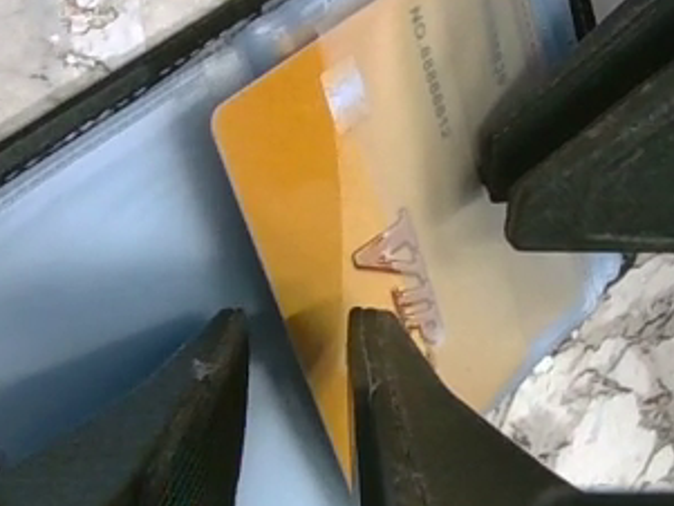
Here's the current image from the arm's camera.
Between pixel (225, 3) and pixel (245, 455), what's the distance (mm)?

Pixel (225, 3) and pixel (245, 455) sit about 70 mm from each other.

Camera-to-pixel (240, 372) range (mm)?

From the viewpoint of this photo, pixel (240, 372) is 137 mm away.

Judge whether pixel (225, 3) lies more than 200 mm away from the camera. True or false?

False.

How far from pixel (66, 195) is pixel (240, 372) (mm)?

In the real scene, pixel (240, 372) and pixel (66, 195) are separated by 34 mm, point to point.

What's the distance to pixel (251, 113) from the camera position (mm)?

Pixel (251, 113) sits 142 mm from the camera.

Pixel (498, 366) or pixel (648, 265): which one is farther away from the camera?

For pixel (498, 366) versus pixel (648, 265), the deeper object is pixel (648, 265).

